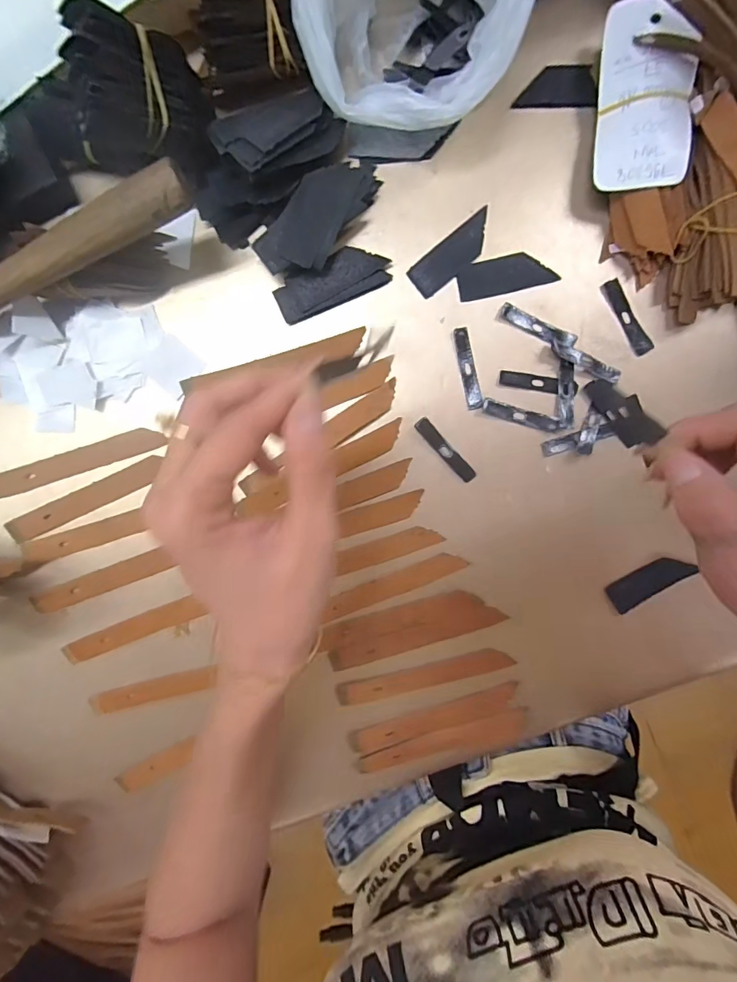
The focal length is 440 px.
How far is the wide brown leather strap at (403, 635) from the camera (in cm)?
30.9
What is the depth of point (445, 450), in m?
0.297
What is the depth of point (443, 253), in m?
0.286
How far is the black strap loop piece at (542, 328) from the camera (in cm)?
29.0
